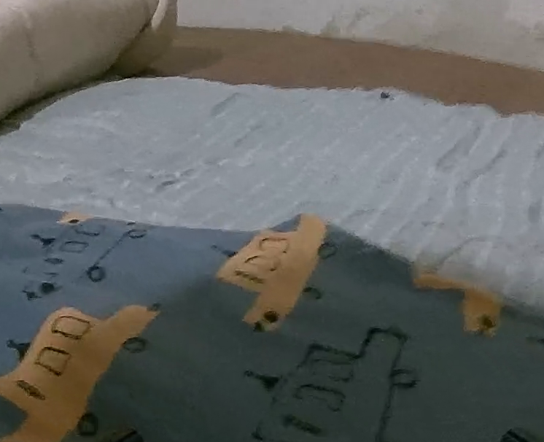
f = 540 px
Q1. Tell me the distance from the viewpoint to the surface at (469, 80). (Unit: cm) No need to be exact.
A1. 97cm.

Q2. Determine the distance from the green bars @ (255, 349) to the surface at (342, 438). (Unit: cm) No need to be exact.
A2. This photo doesn't show any green bars.

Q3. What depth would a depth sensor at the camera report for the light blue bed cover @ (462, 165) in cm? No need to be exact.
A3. 42cm.

